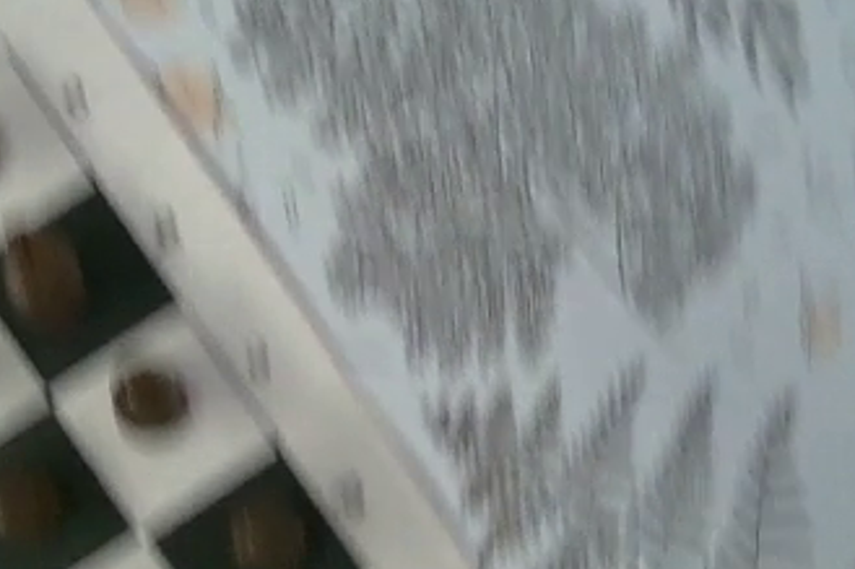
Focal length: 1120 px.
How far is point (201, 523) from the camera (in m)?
0.25
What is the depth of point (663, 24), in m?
0.27
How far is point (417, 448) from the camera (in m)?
0.26
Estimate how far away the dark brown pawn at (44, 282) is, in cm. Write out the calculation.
Physical span ~ 2.2 cm
Opposite edges: (44, 232), (44, 331)
Span in the image = 331 - 232 = 99 px
Depth = focal length * physical span / span in the image = 1120 * 2.2 / 99 = 24.9 cm
